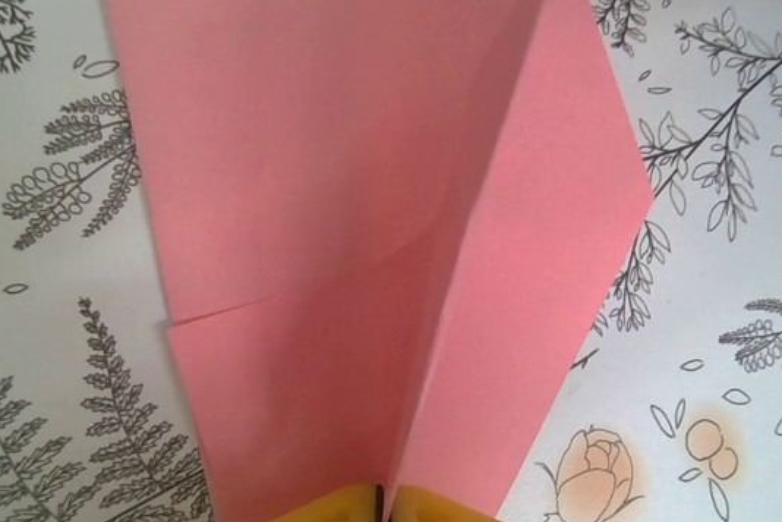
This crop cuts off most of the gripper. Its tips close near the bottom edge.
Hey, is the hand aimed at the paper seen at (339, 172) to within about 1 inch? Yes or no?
No
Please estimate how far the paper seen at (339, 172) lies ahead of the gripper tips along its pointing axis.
3.4 centimetres
